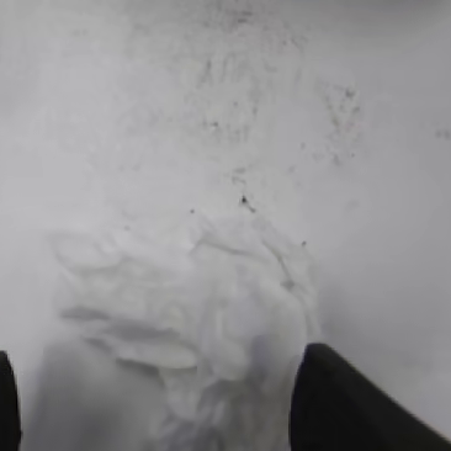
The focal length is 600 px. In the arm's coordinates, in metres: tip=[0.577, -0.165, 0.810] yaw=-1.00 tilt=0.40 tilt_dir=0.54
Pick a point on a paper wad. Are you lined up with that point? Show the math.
Paper wad: at (192, 325)
Spot straight below the gripper: (155, 377)
Error right in the picture ≈ 0.008 m
Error up in the picture ≈ 0.013 m
Picture right, in the arm's axes = (cos(yaw), sin(yaw)) = (cos(-1.00), sin(-1.00)) = (0.540, -0.841)
Picture up, in the arm's axes = (-sin(yaw), cos(yaw)) = (0.841, 0.540)
Move = error right × picture right + error up × picture up = 0.008 × (0.540, -0.841) + 0.013 × (0.841, 0.540) = (0.015, 0.000) m
Goal = tip + move = (0.577, -0.165) + (0.015, 0.000) = (0.592, -0.165) m
Distance to move = √(0.015² + 0.000²) = 0.015 m
Lined up (within 0.02 m)? 0.015 < 0.02, so yes
